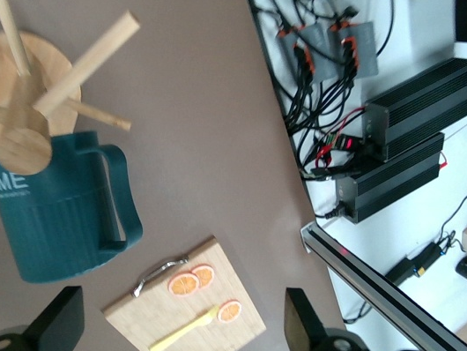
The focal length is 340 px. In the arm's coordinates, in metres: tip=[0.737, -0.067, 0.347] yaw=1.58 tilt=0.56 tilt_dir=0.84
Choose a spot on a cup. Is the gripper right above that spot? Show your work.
Cup: pixel (58, 212)
Where the gripper would land: (135, 217)
Offset right in the picture: about -0.048 m
Offset up in the picture: about 0.010 m
Picture right, in the arm's axes = (cos(yaw), sin(yaw)) = (cos(1.58), sin(1.58)) = (-0.009, 1.000)
Picture up, in the arm's axes = (-sin(yaw), cos(yaw)) = (-1.000, -0.009)
Move = offset right * picture right + offset up * picture up = -0.048 * (-0.009, 1.000) + 0.010 * (-1.000, -0.009) = (-0.010, -0.048) m
Goal = tip + move = (0.737, -0.067) + (-0.010, -0.048) = (0.727, -0.115) m
Distance to move = sqrt((-0.010)^2 + (-0.048)^2) = 0.049 m
Lined up (within 0.02 m)? 0.049 >= 0.02, so no
